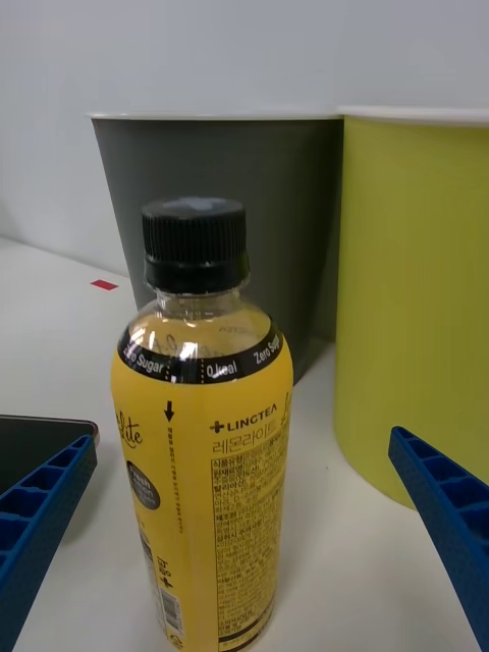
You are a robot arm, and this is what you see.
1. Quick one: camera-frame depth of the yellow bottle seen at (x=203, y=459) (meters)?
The distance between the lens and the yellow bottle seen at (x=203, y=459) is 0.119 meters.
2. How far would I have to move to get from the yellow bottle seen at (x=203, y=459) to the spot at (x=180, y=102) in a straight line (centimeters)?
A straight line from the yellow bottle seen at (x=203, y=459) to the spot at (x=180, y=102) would be 43.6 centimeters long.
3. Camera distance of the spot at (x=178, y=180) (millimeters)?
Relative to the camera, the spot at (x=178, y=180) sits at a depth of 245 millimeters.
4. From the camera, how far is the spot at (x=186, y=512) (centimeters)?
The spot at (x=186, y=512) appears at a camera distance of 13.1 centimeters.
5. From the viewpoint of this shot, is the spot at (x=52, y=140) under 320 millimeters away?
nope
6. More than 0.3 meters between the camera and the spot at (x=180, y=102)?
yep
